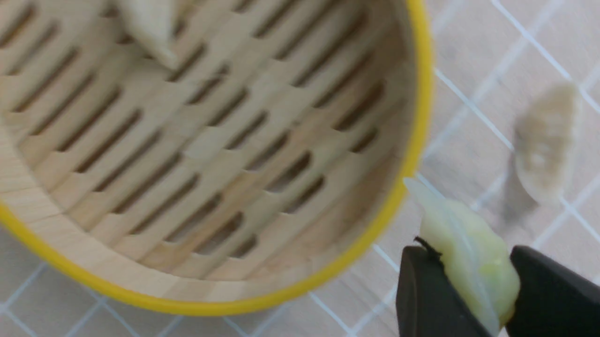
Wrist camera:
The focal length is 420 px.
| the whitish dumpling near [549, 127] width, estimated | 3.3 cm. |
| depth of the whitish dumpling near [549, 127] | 23.7 cm. |
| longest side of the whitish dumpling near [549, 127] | 6.5 cm. |
